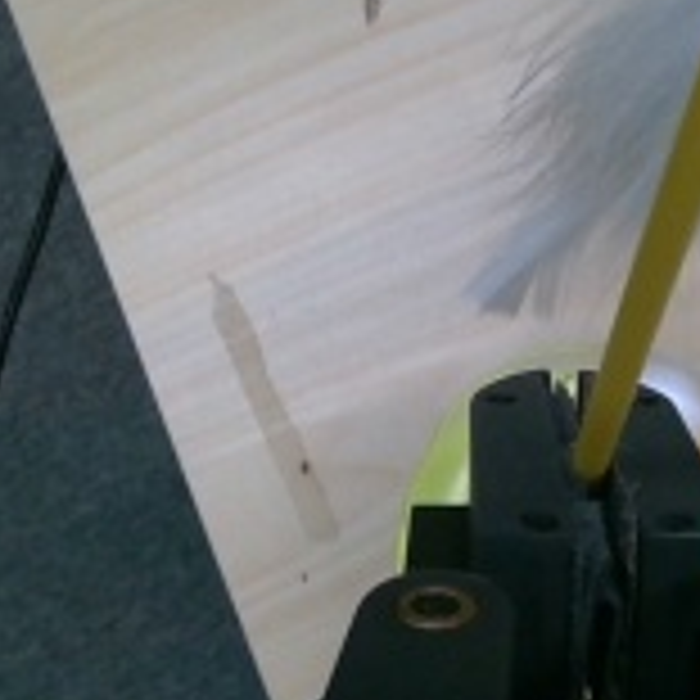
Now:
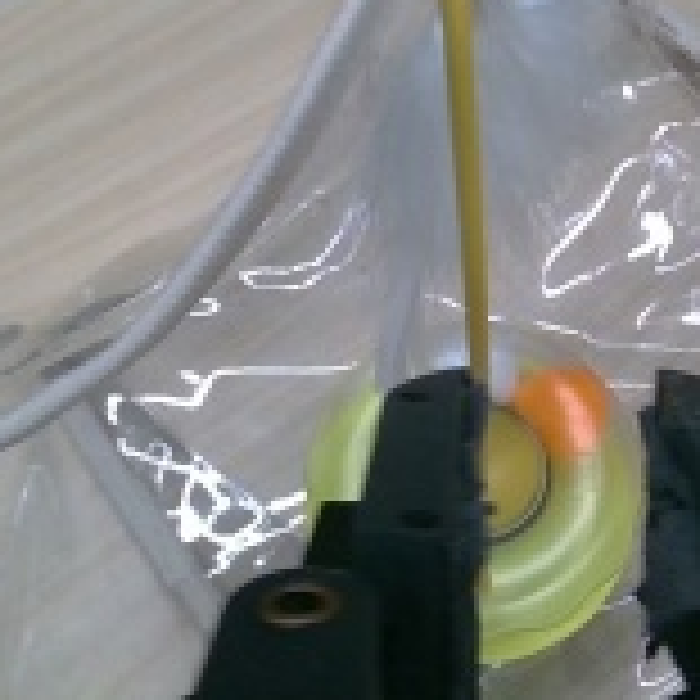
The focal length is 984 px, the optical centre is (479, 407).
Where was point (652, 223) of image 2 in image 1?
out of view
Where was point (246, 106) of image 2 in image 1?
out of view
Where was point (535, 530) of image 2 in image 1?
out of view
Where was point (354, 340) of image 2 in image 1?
out of view
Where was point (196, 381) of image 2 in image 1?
out of view
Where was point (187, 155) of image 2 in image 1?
out of view
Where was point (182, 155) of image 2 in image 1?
out of view
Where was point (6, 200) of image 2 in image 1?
out of view
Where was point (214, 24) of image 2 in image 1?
out of view
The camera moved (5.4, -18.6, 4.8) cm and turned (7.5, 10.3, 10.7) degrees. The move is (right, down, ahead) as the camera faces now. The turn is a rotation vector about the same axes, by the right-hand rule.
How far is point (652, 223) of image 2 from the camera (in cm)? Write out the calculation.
Match in image 1: out of view, so can't triangulate
Depth ≈ 32.6 cm
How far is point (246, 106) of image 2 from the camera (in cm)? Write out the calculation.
Match in image 1: out of view, so can't triangulate
Depth ≈ 33.9 cm
